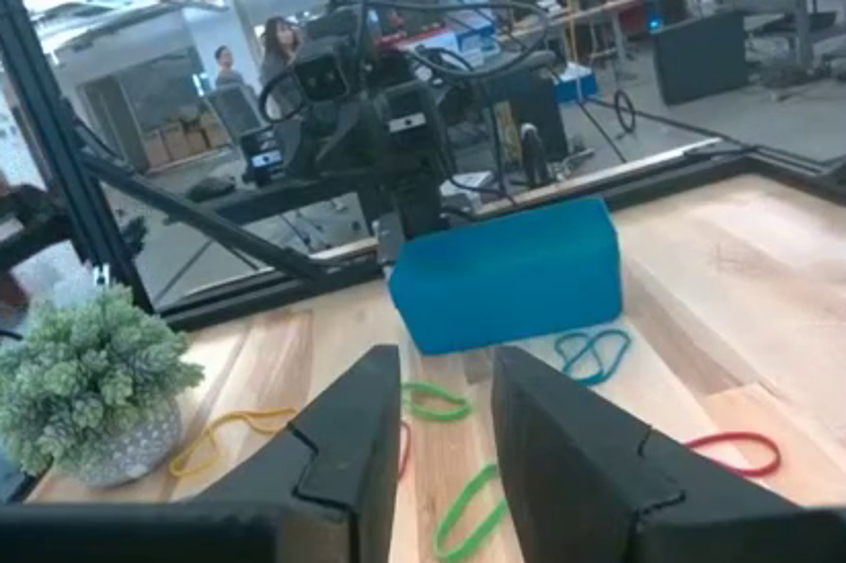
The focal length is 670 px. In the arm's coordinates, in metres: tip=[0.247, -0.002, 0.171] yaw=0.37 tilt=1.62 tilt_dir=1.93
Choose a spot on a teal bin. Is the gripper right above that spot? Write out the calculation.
Teal bin: pixel (502, 280)
Where the gripper would land: below the image
Offset right in the image ≈ 0.044 m
Offset up in the image ≈ 0.383 m
Image right, in the arm's axes = (cos(yaw), sin(yaw)) = (cos(0.37), sin(0.37)) = (0.932, 0.362)
Image up, in the arm's axes = (-sin(yaw), cos(yaw)) = (-0.362, 0.932)
Move = offset right × image right + offset up × image up = 0.044 × (0.932, 0.362) + 0.383 × (-0.362, 0.932) = (-0.098, 0.373) m
New position = tip + move = (0.247, -0.002) + (-0.098, 0.373) = (0.149, 0.371) m
Distance to move = √((-0.098)² + 0.373²) = 0.386 m
Lined up (within 0.02 m)? 0.386 ≥ 0.02, so no
